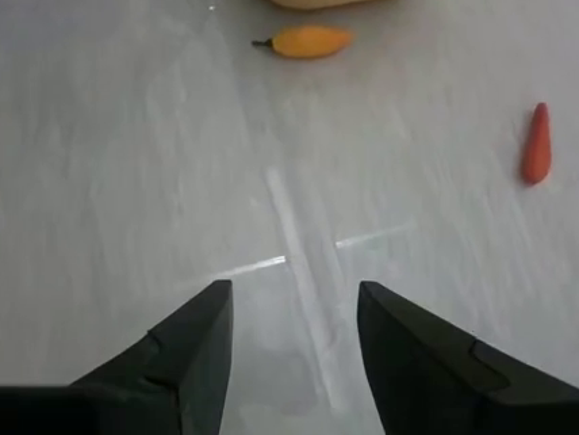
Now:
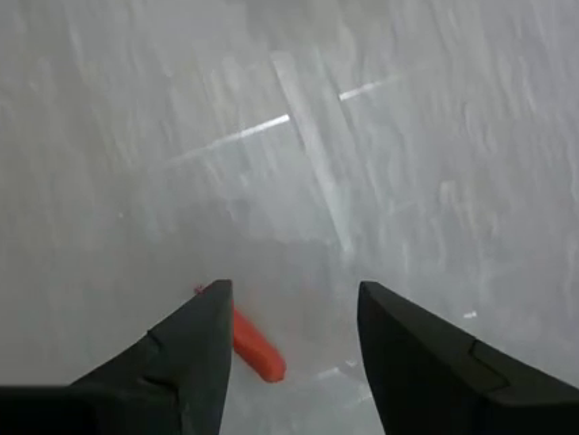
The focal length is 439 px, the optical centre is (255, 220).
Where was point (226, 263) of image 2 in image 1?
out of view
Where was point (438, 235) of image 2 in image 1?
out of view
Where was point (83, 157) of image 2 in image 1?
hidden
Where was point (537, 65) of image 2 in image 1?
hidden
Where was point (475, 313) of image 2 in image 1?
out of view
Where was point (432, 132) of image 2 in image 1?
hidden
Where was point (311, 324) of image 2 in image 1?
out of view
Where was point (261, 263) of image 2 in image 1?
out of view
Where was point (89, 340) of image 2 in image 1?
out of view
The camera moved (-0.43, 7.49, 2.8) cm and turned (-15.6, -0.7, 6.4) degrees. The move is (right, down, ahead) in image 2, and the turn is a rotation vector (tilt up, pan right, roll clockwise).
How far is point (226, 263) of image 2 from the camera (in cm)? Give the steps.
Same point in image 1: out of view, so can't triangulate
Depth ≈ 20.9 cm
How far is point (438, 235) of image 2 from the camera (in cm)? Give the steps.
Same point in image 1: out of view, so can't triangulate
Depth ≈ 21.8 cm
